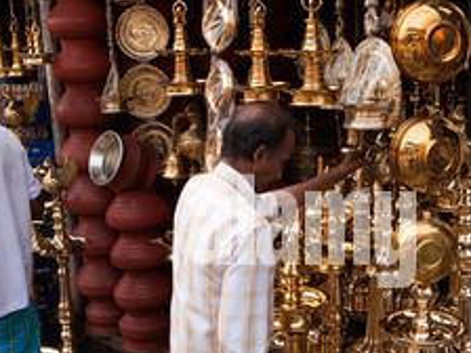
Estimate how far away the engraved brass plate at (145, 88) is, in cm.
396.0
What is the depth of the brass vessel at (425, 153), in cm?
247.5
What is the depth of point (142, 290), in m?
3.926
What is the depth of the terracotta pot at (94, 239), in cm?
415.6
